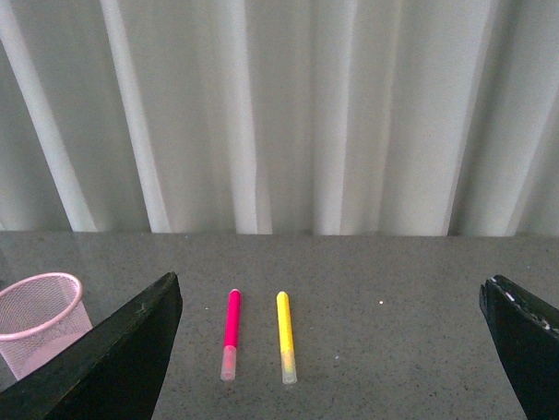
Which side edge of the image, right or left, would the pink cup at [41, 314] reach first if pushed sideways along the shortest route out?
=> left
Would sliding the pink pen at [231, 331] leftward in the image start closing the horizontal gap to the pink cup at [41, 314]?
=> yes
